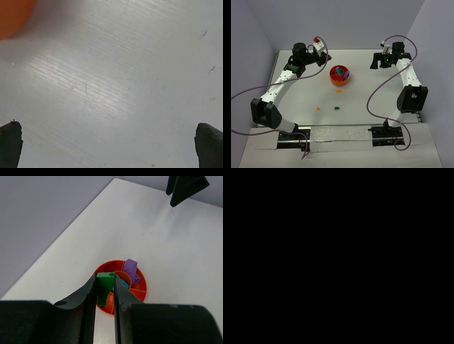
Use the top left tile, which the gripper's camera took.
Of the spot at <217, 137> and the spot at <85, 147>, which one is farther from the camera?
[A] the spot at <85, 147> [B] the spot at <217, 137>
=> A
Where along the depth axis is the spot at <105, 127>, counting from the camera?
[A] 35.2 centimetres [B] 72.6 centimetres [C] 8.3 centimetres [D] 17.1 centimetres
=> A
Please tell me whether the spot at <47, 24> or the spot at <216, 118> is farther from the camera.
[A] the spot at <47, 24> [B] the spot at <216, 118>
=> A
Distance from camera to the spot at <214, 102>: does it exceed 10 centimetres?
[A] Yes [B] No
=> A
